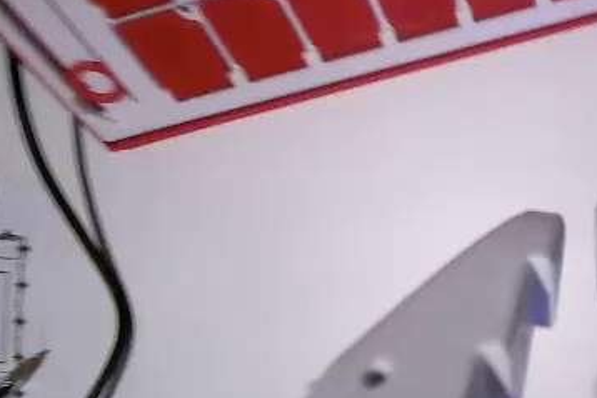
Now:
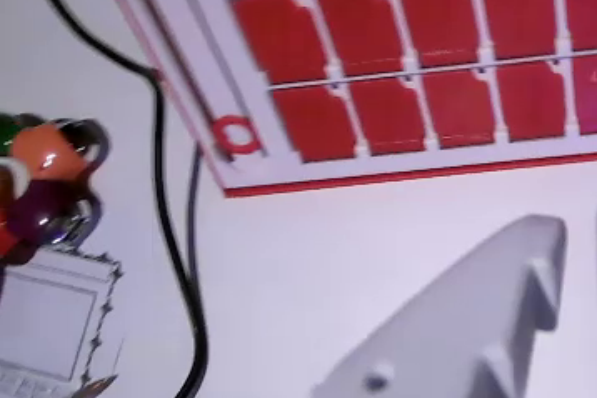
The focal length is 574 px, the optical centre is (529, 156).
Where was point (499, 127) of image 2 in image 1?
[384, 27]
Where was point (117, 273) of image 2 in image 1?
[24, 248]
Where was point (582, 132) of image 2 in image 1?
[478, 18]
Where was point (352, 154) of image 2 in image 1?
[229, 83]
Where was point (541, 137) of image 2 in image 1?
[438, 30]
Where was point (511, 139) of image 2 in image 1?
[401, 37]
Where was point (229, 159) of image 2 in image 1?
[97, 109]
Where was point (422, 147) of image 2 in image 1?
[304, 63]
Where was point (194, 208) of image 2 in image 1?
[84, 170]
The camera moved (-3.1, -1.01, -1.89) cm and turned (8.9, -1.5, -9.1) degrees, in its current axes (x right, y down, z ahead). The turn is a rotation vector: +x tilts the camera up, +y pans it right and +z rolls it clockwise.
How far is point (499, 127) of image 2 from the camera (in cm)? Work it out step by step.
In image 1: (384, 27)
Lens distortion: small
Corrected for the turn = (384, 27) rotated by (-8.9, 1.5, 9.1) degrees = (418, 99)
Shift in x = 418 - 499 = -81 px
Pixels from centre = 418 - 529 = -111 px
Depth = (focal length * move right - pixels from centre * move ahead) / shift = (574 * (-3.1) - (-111) * (-1.89)) / (-81) = (-1779.4 - 209.79) / (-81) = -1989.19 / (-81) = 24.6 cm
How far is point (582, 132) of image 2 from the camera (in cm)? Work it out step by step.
In image 1: (478, 18)
Lens distortion: small
Corrected for the turn = (478, 18) rotated by (-8.9, 1.5, 9.1) degrees = (509, 104)
Shift in x = 509 - 582 = -73 px
Pixels from centre = 509 - 529 = -20 px
Depth = (focal length * move right - pixels from centre * move ahead) / shift = (574 * (-3.1) - (-20) * (-1.89)) / (-73) = (-1779.4 - 37.8) / (-73) = -1817.2 / (-73) = 24.9 cm
